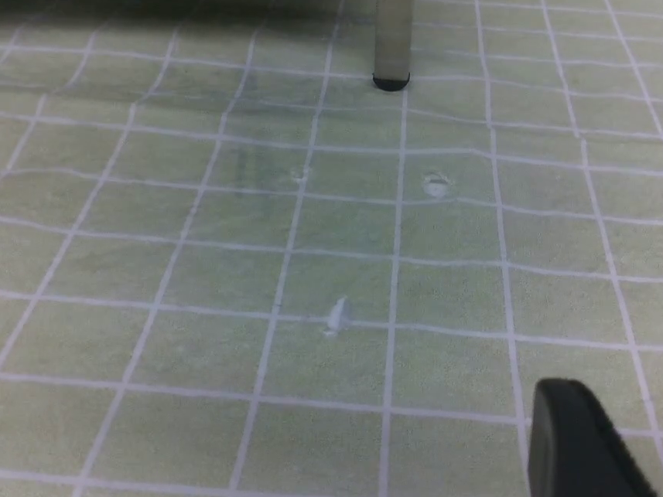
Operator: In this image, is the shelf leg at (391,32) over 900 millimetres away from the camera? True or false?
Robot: false
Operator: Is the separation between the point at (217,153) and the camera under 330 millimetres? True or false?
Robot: false
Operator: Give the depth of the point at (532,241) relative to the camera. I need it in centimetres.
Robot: 36.9 centimetres
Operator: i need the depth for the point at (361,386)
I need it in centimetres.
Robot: 29.9 centimetres
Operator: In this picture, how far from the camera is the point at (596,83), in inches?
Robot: 19.6 inches
